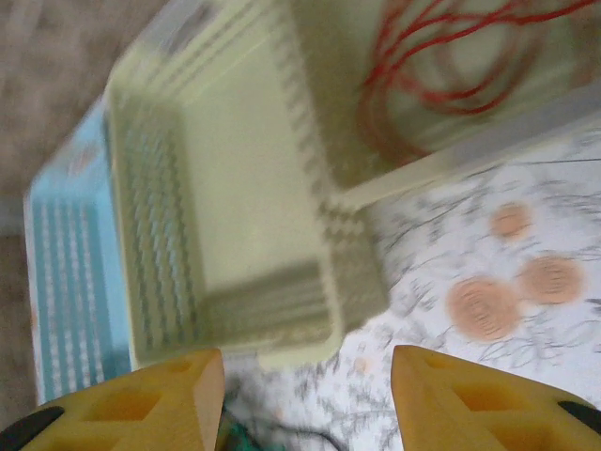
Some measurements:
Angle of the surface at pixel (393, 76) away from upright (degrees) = 87
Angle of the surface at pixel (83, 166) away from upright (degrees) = 6
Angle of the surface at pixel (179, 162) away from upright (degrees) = 8
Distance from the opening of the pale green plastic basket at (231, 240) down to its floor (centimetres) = 8
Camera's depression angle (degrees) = 53
